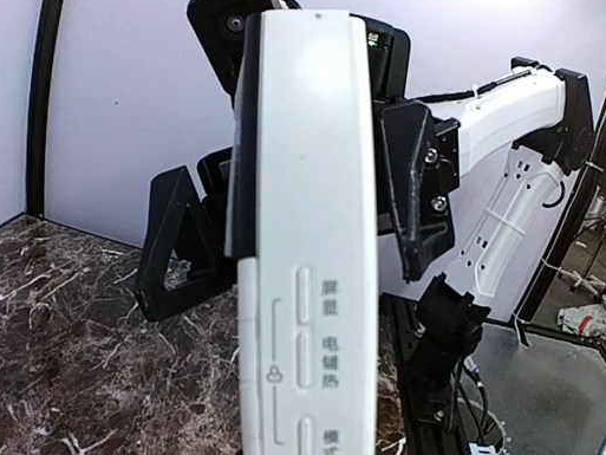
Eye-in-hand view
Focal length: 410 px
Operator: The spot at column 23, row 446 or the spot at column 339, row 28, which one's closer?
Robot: The spot at column 339, row 28.
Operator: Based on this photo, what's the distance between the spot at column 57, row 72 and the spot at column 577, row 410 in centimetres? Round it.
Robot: Approx. 110 cm.
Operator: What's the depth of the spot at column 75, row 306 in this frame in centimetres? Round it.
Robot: Approx. 48 cm.
